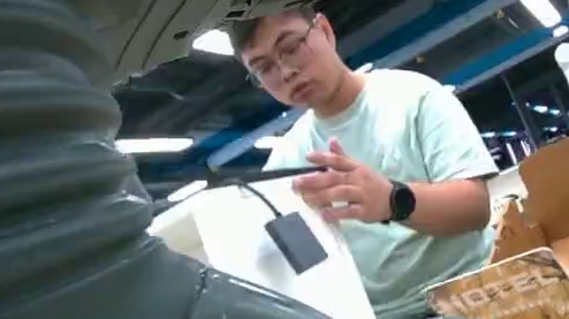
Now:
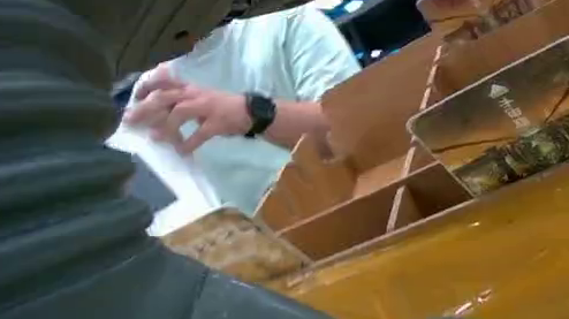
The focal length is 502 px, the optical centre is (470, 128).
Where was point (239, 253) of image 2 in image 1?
[529, 301]
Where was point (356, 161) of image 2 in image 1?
[548, 230]
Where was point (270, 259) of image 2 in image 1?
[557, 311]
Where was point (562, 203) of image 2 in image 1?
out of view
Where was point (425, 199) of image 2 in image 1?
out of view
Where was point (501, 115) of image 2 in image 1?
out of view
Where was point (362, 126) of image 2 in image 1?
[560, 192]
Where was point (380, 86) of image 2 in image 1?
out of view
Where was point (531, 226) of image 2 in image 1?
out of view
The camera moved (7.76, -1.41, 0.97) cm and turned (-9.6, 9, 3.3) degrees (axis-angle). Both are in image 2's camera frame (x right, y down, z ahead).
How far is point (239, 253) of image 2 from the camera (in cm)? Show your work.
Match in image 1: (529, 301)
Lens distortion: small
Corrected for the turn = (529, 301) rotated by (9.6, -9, -3.3) degrees = (456, 209)
Disparity in x = 456 − 239 = 217 px
Pixels from centre = 456 − 470 = -14 px
Depth = (focal length × move right − pixels from centre × move ahead) ÷ disparity = (502 × 7.76 − (-14) × 0.97) ÷ 217 = (3895.52 − (-13.58)) ÷ 217 = 3909.1 ÷ 217 = 18.0 cm
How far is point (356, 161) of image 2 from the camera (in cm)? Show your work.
Match in image 1: (548, 230)
Lens distortion: small
Corrected for the turn = (548, 230) rotated by (9.6, -9, -3.3) degrees = (471, 141)
Disparity in x = 471 − 356 = 115 px
Pixels from centre = 471 − 470 = 1 px
Depth = (focal length × move right − pixels from centre × move ahead) ÷ disparity = (502 × 7.76 − 1 × 0.97) ÷ 115 = (3895.52 − 0.97) ÷ 115 = 3894.55 ÷ 115 = 33.9 cm
